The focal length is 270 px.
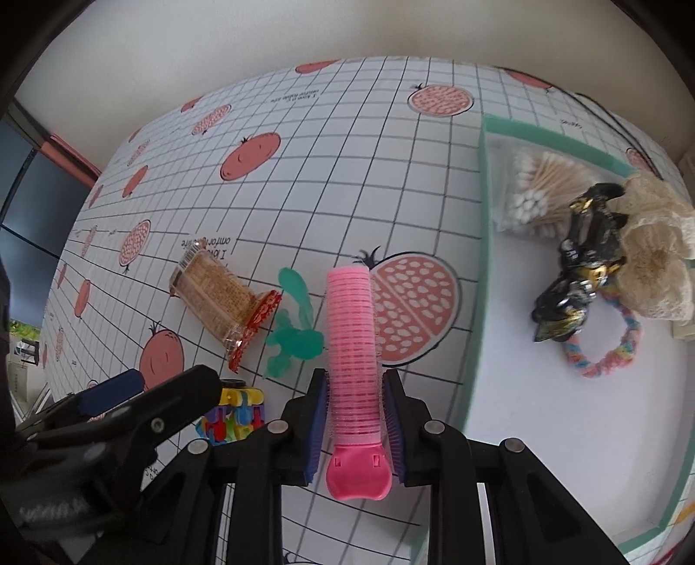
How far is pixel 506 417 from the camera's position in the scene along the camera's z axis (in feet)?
0.39

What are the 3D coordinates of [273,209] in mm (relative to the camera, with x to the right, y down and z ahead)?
(-63, -77, 193)

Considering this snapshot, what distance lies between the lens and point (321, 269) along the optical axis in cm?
16.8

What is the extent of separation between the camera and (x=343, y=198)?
0.18 m

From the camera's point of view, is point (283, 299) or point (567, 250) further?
point (283, 299)

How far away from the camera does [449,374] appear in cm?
13.4

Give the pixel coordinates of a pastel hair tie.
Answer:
[608, 348]

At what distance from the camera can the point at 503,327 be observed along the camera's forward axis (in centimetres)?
13.1

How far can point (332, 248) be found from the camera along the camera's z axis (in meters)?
0.17

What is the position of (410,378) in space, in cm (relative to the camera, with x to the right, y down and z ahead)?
(3.1, 3.8, 13.9)

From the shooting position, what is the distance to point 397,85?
21.2 centimetres

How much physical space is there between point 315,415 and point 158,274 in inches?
9.03

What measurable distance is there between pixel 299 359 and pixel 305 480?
0.319 ft

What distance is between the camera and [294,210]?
187 mm

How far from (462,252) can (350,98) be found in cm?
20.9

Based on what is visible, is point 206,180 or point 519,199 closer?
point 519,199

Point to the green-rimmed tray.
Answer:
(476, 330)

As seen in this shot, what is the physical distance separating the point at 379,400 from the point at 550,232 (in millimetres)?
139

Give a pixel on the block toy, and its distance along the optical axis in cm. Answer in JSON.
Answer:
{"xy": [233, 415], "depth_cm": 12.7}

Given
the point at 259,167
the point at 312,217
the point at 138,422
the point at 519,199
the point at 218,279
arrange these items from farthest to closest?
the point at 259,167
the point at 312,217
the point at 218,279
the point at 519,199
the point at 138,422

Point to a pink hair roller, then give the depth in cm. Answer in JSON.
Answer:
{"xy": [351, 343], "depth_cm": 11.2}
